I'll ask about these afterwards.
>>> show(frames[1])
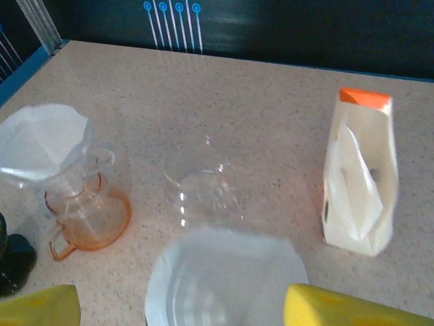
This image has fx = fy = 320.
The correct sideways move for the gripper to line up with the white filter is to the left.
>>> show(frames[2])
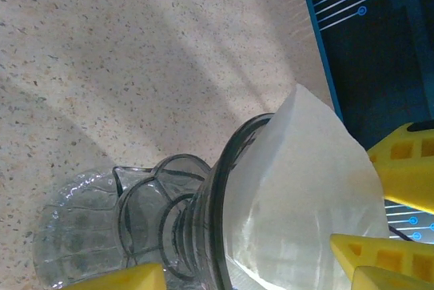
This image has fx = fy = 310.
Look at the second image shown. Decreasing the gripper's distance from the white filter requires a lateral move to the right.
